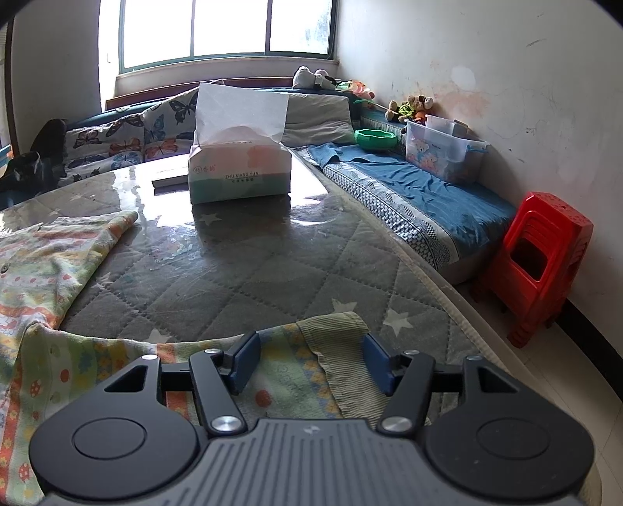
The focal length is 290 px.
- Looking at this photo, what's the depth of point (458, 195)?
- Depth: 1.217 m.
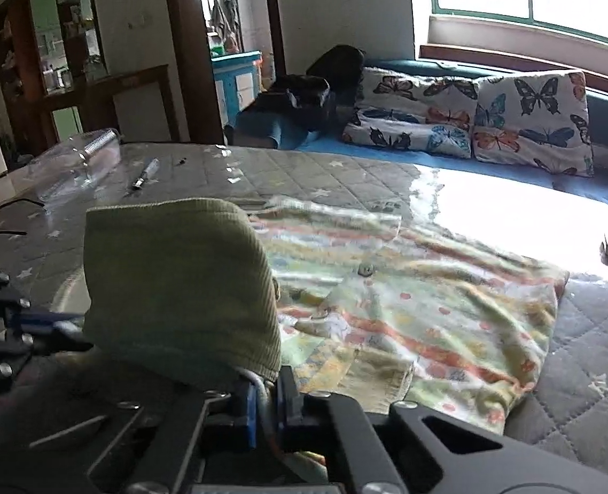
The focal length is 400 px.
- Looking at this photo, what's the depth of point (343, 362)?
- Depth: 0.247 m.
